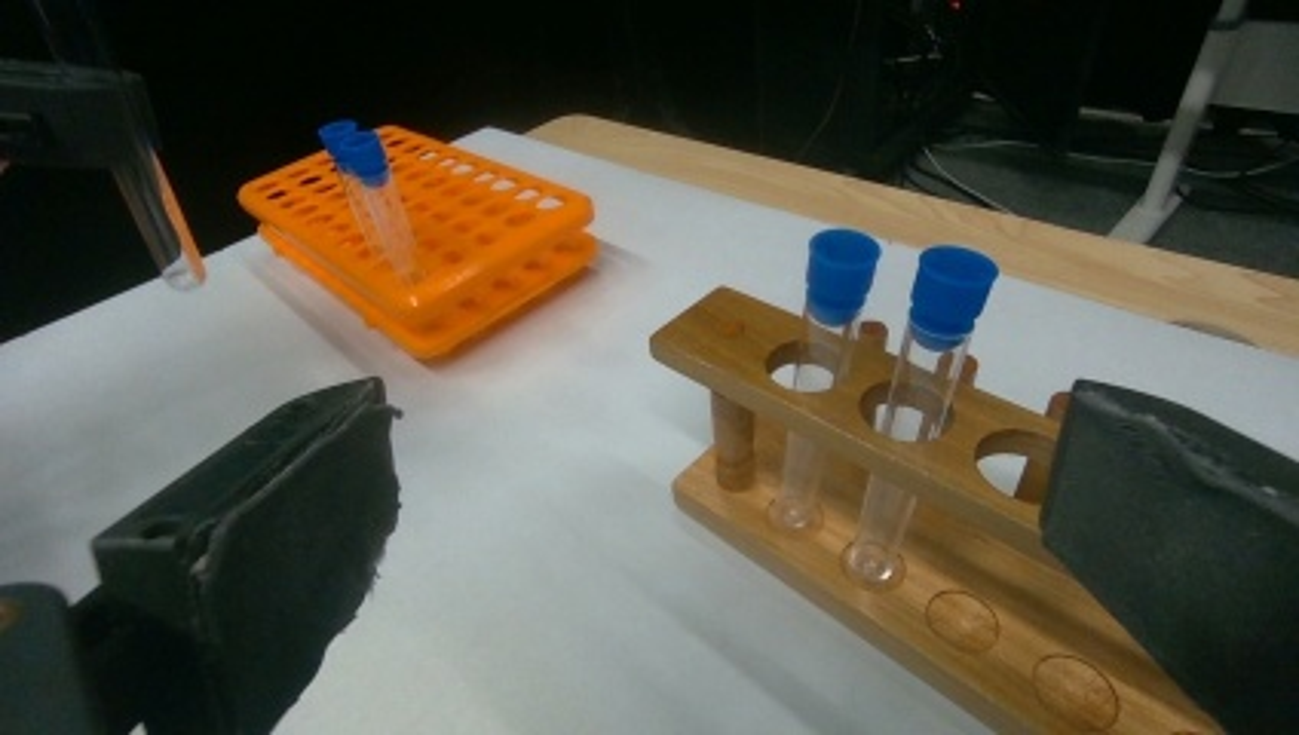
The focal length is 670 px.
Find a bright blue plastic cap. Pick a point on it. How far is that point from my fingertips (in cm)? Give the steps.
Where the fingertips would meet: pixel (700, 405), depth ~ 11.2 cm
Bright blue plastic cap: pixel (847, 252), depth ~ 15.2 cm
Ahead = object depth - fingertip depth = 15.2 - 11.2 = 4.0 cm
Right of the fingertips ~ 3.7 cm
Down from the fingertips ~ -3.3 cm
Distance = sqrt(ahead**2 + right**2 + down**2) = sqrt(4.0**2 + 3.7**2 + (-3.3)**2) = 6.4 cm
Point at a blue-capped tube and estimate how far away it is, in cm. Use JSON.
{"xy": [957, 271], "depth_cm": 14.2}
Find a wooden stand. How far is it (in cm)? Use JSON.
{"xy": [991, 620], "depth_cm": 19.4}
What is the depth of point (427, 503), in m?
0.28
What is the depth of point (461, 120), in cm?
130.3
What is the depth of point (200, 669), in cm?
5.6
